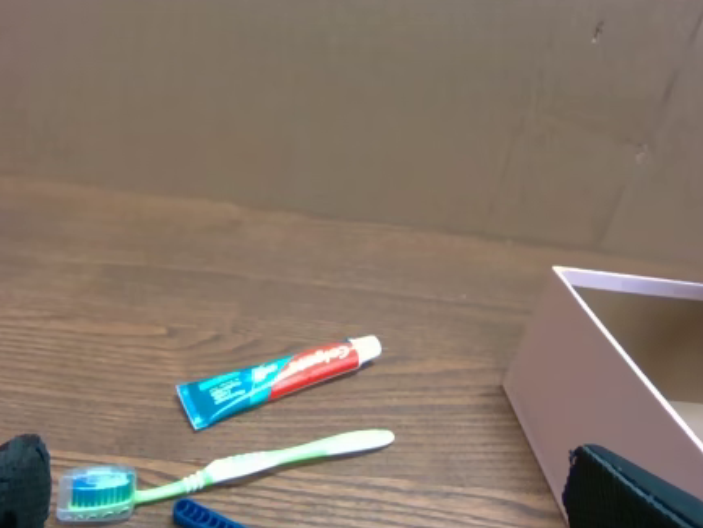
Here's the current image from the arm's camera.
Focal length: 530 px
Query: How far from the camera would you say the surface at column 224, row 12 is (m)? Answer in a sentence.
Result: The camera sees the surface at column 224, row 12 at a depth of 0.509m.
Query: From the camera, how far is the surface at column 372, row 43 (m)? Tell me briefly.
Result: The surface at column 372, row 43 sits 0.535m from the camera.
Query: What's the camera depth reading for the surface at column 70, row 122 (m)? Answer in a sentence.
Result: Along the camera's viewing axis, the surface at column 70, row 122 is 0.546m out.
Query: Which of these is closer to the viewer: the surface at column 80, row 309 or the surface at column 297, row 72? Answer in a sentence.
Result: Between the surface at column 80, row 309 and the surface at column 297, row 72, the one more in the foreground is the surface at column 80, row 309.
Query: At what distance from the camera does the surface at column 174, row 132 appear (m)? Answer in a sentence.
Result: In this image, the depth of the surface at column 174, row 132 is roughly 0.561m.
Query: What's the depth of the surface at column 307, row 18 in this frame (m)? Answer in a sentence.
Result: The surface at column 307, row 18 has a depth from the camera of 0.519m.
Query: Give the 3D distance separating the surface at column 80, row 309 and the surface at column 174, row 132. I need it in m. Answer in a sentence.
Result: As the crow flies, the surface at column 80, row 309 to the surface at column 174, row 132 is 0.249m.
